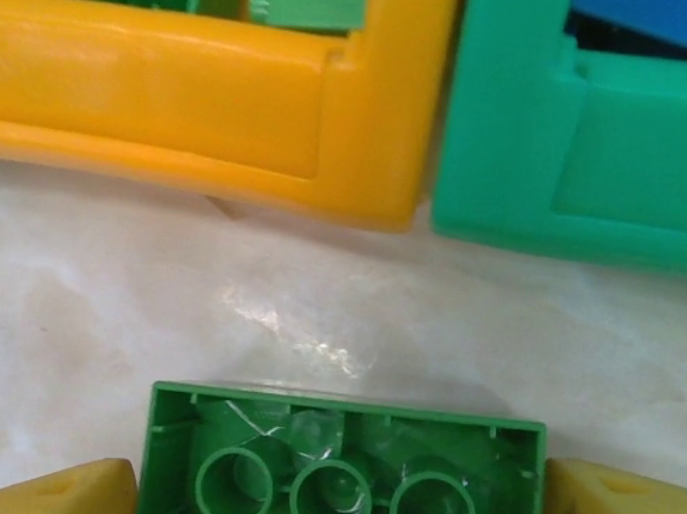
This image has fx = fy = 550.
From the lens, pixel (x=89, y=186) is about 5 inches away.
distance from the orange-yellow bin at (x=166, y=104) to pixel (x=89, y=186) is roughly 2 inches
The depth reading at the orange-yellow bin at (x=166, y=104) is 3 inches.
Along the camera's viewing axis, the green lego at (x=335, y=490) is 4 inches out.
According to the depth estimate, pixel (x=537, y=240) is 3 inches from the camera.
